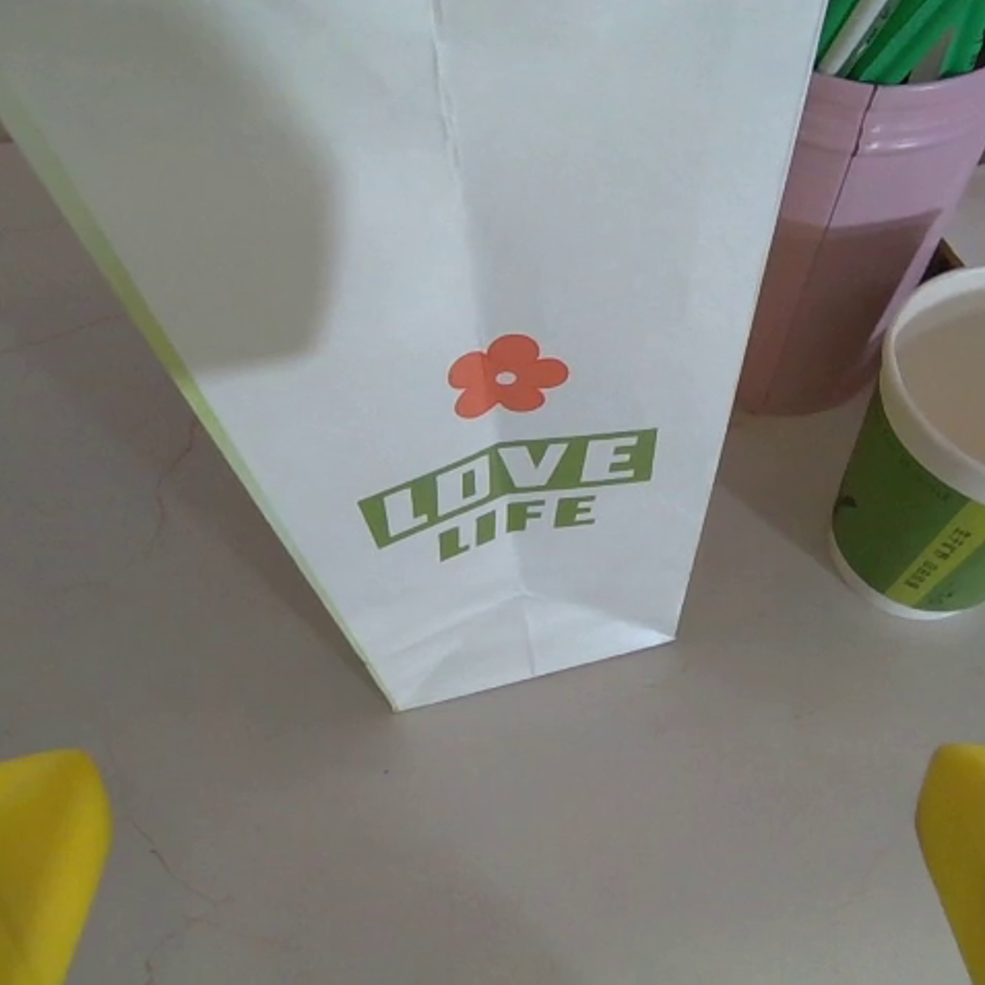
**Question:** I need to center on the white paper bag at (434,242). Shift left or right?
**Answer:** Left, judging by the image.

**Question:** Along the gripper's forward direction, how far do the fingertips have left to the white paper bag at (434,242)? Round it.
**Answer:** Estimated 7 cm.

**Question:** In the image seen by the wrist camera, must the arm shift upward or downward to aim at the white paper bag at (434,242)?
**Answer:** Nudge it up.

